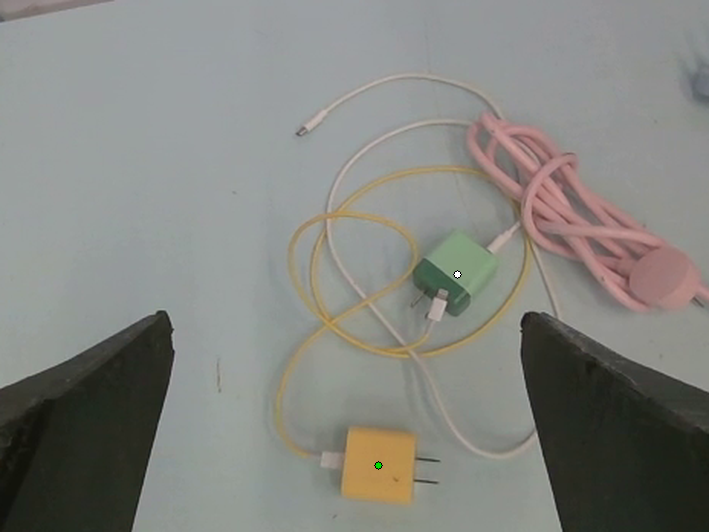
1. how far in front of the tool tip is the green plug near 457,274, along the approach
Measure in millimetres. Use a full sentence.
The forward offset of the green plug near 457,274 from the gripper's fingertips along the approach axis is 157 mm.
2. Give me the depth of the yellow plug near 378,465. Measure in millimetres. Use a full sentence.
Looking through the camera, the yellow plug near 378,465 is about 353 mm away.
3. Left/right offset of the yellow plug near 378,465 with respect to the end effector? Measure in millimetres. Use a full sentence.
The lateral offset of the yellow plug near 378,465 from the gripper fingertips is 17 mm to the right.
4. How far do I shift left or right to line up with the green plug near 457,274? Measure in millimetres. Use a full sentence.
The sideways correction needed to align the end effector with the green plug near 457,274 is 71 mm to the right.
